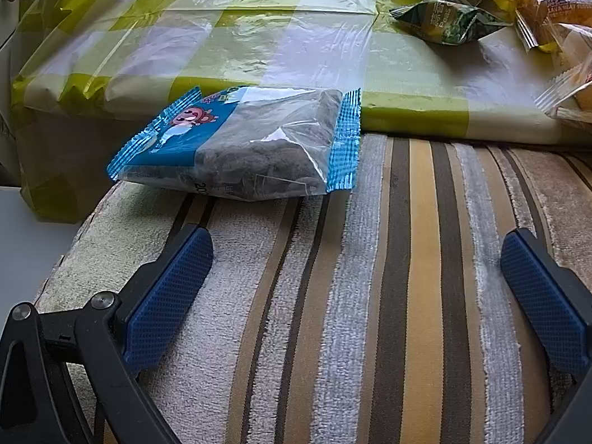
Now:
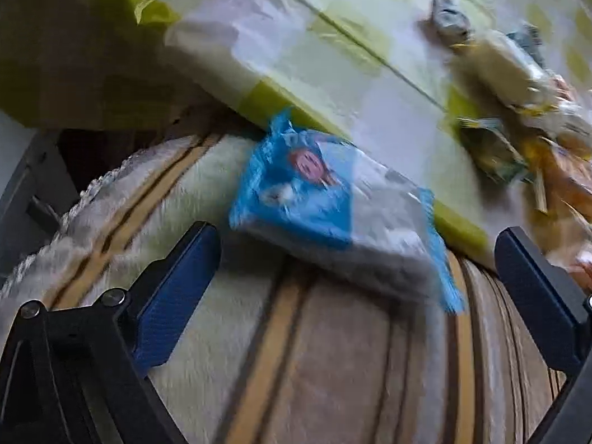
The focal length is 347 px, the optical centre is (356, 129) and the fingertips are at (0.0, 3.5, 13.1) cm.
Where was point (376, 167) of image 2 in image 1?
[274, 92]
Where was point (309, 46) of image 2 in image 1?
[216, 36]
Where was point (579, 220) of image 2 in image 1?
[579, 29]
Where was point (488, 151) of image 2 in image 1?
[432, 21]
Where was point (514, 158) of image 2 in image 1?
[460, 11]
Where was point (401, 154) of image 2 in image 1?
[322, 70]
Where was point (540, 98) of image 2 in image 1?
out of view
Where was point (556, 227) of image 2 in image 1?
[562, 55]
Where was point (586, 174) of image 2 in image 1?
out of view
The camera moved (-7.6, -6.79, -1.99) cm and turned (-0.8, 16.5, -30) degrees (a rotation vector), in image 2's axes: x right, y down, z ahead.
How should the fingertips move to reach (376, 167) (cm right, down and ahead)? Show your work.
In image 1: (274, 92)
Lens distortion: small
Without the rotation = (274, 92) rotated by (0.8, -16.5, 30) degrees = (198, 15)
Parallax in x = 198 - 376 = -178 px
Pixels from centre = 198 - 356 = -158 px
Depth = (focal length × move right - pixels from centre × move ahead) / parallax = (347 × (-7.6) - (-158) × (-1.99)) / (-178) = (-2637.2 - 314.42) / (-178) = -2951.62 / (-178) = 16.6 cm
Right of the camera = (x - centre x) × depth / focal length = (376 - 356) × 16.6 / 347 = 1.0 cm
Down from the camera = (y - centre y) × depth / focal length = (167 - 129) × 16.6 / 347 = 1.8 cm
From the fingertips = (right, down, depth) - fingertips = (1.0, 1.8, 16.6) - (0.0, 3.5, 13.1) = (1.0, -1.7, 3.5) cm
If I closed now, would that point be between the fingertips? no
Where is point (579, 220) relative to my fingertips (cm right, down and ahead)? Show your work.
In image 1: (579, 29)
Lens distortion: too large to triangulate
Estimated depth ≈ 21.3 cm
Right of the camera ≈ 16.6 cm
Down from the camera ≈ 6.8 cm
From the fingertips = (right, down, depth) - fingertips = (16.6, 6.8, 21.3) - (0.0, 3.5, 13.1) = (16.6, 3.3, 8.2) cm
If I closed now, would that point be between the fingertips? no
